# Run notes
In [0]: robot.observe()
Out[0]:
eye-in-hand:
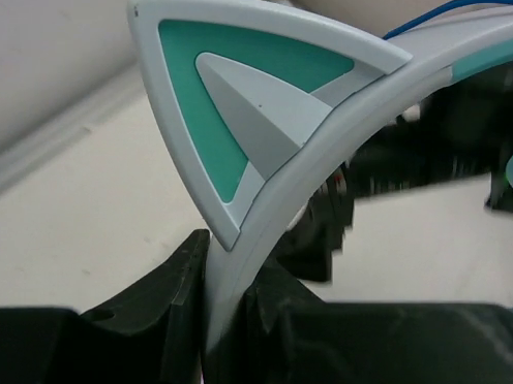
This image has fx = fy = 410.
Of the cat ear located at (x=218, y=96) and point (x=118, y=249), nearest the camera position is the cat ear located at (x=218, y=96).
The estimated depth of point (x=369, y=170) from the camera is 27.6 centimetres.
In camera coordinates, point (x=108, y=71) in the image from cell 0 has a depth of 66.1 centimetres.
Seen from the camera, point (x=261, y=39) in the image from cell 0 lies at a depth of 8.2 centimetres.
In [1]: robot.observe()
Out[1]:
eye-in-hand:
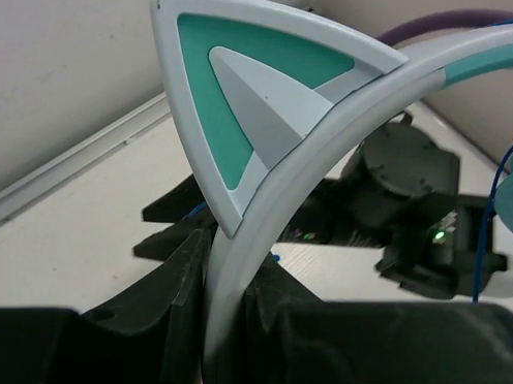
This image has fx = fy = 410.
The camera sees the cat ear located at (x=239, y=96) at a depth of 9.6 centimetres.
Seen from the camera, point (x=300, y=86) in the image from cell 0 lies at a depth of 8.5 centimetres.
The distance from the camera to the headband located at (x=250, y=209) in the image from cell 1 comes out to 9.6 centimetres.
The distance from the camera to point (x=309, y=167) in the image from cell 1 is 9.3 centimetres.
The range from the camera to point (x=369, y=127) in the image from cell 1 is 9.3 centimetres.
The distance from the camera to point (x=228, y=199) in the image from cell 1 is 9.7 centimetres.
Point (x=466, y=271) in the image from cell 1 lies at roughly 29.9 centimetres from the camera.
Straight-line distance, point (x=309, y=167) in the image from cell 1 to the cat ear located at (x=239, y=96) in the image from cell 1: 2.4 centimetres.
